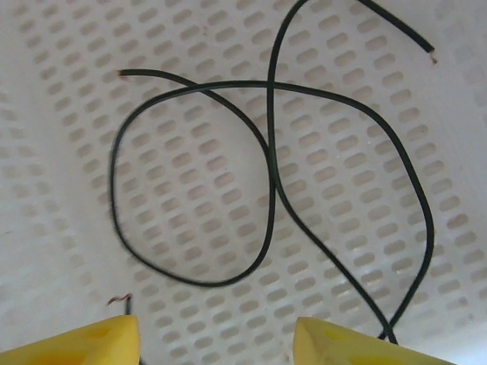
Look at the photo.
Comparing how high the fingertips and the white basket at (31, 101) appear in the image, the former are lower.
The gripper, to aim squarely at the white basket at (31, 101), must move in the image up.
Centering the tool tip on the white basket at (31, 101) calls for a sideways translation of 4.0 inches left.
